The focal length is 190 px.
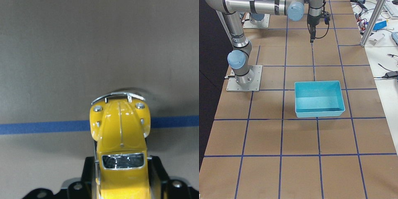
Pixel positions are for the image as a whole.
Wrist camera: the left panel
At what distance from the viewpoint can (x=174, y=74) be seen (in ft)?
0.524

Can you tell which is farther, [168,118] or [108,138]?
[168,118]

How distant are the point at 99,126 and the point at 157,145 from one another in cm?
6.6

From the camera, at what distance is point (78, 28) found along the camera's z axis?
0.155 meters

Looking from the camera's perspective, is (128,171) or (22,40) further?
(22,40)

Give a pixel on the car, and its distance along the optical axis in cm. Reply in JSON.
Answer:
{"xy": [119, 140], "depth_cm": 12.9}

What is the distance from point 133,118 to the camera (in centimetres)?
13.6

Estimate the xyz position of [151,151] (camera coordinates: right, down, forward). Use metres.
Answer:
(0.048, 0.048, 0.176)

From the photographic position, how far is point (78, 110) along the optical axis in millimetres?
170

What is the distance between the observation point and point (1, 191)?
0.192 meters

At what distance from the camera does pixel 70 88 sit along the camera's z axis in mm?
166

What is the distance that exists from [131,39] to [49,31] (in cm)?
6.7

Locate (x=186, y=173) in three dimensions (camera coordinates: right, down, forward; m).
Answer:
(0.082, 0.071, 0.179)

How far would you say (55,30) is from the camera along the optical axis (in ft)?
0.513

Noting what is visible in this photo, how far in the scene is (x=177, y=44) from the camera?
154mm

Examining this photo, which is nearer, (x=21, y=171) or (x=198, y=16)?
(x=198, y=16)

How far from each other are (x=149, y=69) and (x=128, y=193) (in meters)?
0.096
